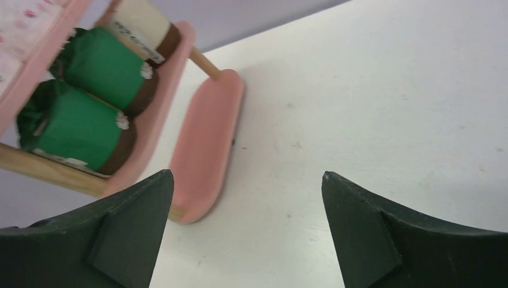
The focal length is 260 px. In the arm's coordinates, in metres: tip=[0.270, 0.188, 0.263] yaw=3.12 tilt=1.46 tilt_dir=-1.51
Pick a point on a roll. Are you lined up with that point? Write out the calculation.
Roll: pixel (75, 130)
Spot straight below the gripper: (367, 248)
Gap right in the image: about -0.284 m
Gap up in the image: about 0.140 m
Image right, in the arm's axes = (cos(yaw), sin(yaw)) = (cos(3.12), sin(3.12)) = (-1.000, 0.022)
Image up, in the arm's axes = (-sin(yaw), cos(yaw)) = (-0.022, -1.000)
Move = gap right * image right + gap up * image up = -0.284 * (-1.000, 0.022) + 0.140 * (-0.022, -1.000) = (0.281, -0.146) m
Target = tip + move = (0.270, 0.188) + (0.281, -0.146) = (0.551, 0.042) m
Length of the move = sqrt(0.281^2 + (-0.146)^2) = 0.317 m
Lined up (within 0.02 m)? 0.317 >= 0.02, so no
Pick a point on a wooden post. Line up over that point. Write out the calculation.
Wooden post: pixel (20, 162)
Spot straight below the gripper: (367, 248)
Gap right in the image: about -0.331 m
Gap up in the image: about 0.092 m
Image right, in the arm's axes = (cos(yaw), sin(yaw)) = (cos(3.12), sin(3.12)) = (-1.000, 0.022)
Image up, in the arm's axes = (-sin(yaw), cos(yaw)) = (-0.022, -1.000)
Move = gap right * image right + gap up * image up = -0.331 * (-1.000, 0.022) + 0.092 * (-0.022, -1.000) = (0.329, -0.099) m
Target = tip + move = (0.270, 0.188) + (0.329, -0.099) = (0.599, 0.089) m
Length of the move = sqrt(0.329^2 + (-0.099)^2) = 0.344 m
Lined up to begin with (within 0.02 m)? 0.344 >= 0.02, so no
